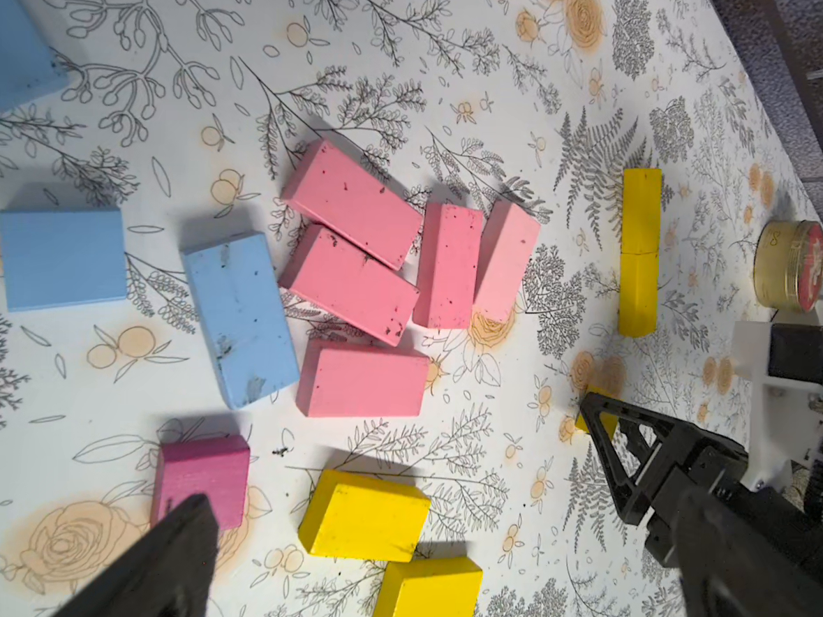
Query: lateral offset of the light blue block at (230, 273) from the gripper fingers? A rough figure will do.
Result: About 8 centimetres to the left.
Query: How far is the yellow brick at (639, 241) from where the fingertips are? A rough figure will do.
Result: It's 30 centimetres.
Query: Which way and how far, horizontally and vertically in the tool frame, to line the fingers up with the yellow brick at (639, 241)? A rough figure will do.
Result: The in-plane displacement from the gripper axis to the yellow brick at (639, 241) amounts to 15 centimetres to the right and 7 centimetres down.
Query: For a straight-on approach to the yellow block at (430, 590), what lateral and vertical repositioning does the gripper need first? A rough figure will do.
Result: Needs 0 centimetres to the left and 18 centimetres down to point at the yellow block at (430, 590).
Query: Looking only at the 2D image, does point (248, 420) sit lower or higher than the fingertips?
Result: In the 2D image, point (248, 420) appears higher than the fingertips.
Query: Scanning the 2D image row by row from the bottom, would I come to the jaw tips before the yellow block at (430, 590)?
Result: No.
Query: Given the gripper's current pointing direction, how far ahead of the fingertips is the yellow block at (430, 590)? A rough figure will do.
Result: Still 8 centimetres.
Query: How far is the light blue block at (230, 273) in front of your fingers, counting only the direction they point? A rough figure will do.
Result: 9 centimetres.
